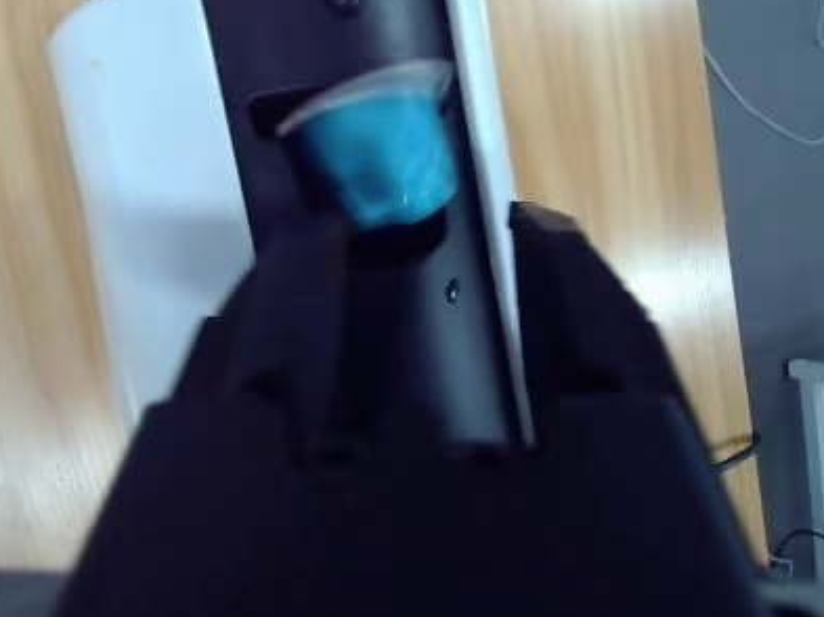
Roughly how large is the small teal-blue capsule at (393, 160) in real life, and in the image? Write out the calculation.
True size ~ 3.0 cm
Edges: (353, 80), (423, 219)
Apparent size = sqrt((423 - 353)**2 + (219 - 80)**2) = 156 px
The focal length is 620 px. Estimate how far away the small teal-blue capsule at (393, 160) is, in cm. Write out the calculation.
Depth = focal length * true size / apparent size = 620 * 3.0 / 156 = 11.9 cm
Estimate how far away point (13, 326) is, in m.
0.279
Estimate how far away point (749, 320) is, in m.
1.536
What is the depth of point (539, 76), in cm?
39.7
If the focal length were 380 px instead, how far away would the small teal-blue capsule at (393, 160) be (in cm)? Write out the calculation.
Depth = focal length * true size / apparent size = 380 * 3.0 / 156 = 7.3 cm
